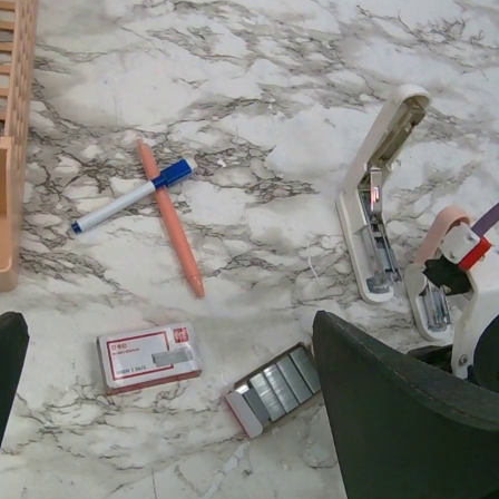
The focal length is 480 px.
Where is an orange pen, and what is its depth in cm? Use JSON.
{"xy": [169, 218], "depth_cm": 38.2}
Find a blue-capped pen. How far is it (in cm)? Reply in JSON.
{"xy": [129, 197], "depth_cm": 37.7}
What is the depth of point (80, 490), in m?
0.309
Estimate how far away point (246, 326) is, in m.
0.375
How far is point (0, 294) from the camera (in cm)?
33.9
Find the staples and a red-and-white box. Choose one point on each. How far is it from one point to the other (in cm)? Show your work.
Staples: at (276, 384), depth: about 35.7 cm
Red-and-white box: at (149, 356), depth: about 33.4 cm
Difference in the image plane: about 9.5 cm
Depth difference = 35.7 - 33.4 = 2.3 cm
Distance = sqrt(difference in the image plane^2 + depth difference^2) = sqrt(9.5^2 + 2.3^2) = 9.8 cm
